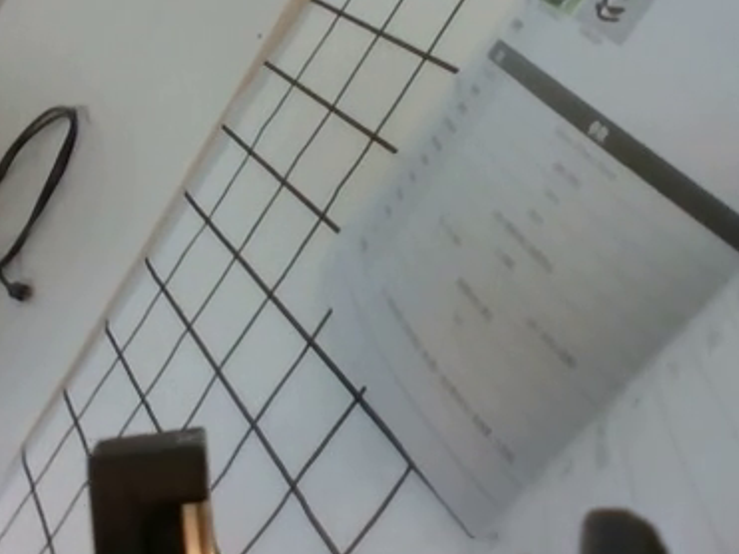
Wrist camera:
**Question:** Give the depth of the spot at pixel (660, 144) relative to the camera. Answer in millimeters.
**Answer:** Close to 337 mm.

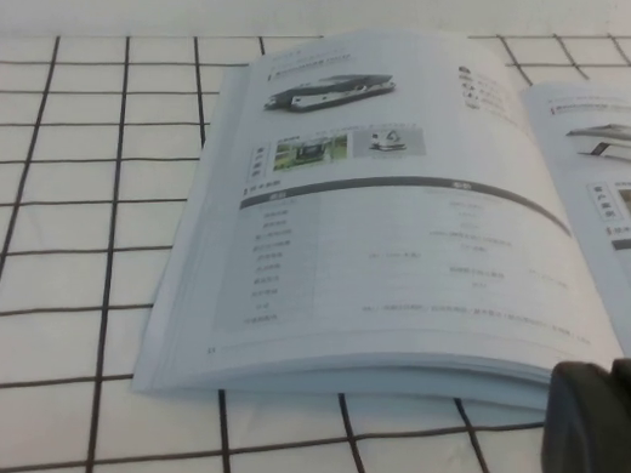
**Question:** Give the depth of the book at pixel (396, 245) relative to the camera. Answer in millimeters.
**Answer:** Close to 338 mm.

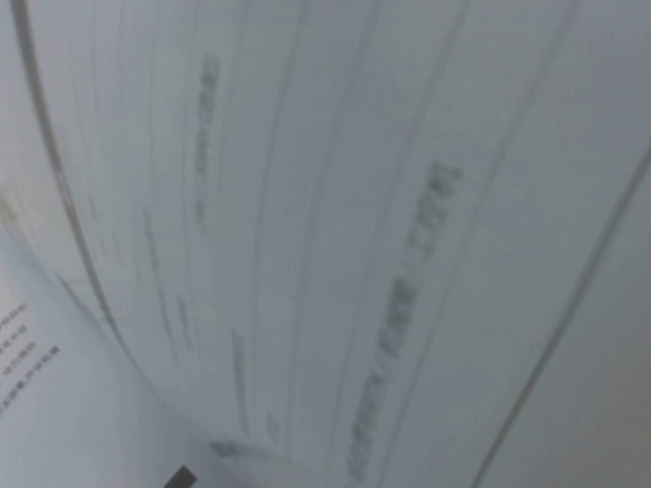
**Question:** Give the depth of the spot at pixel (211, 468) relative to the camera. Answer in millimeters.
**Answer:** Close to 223 mm.

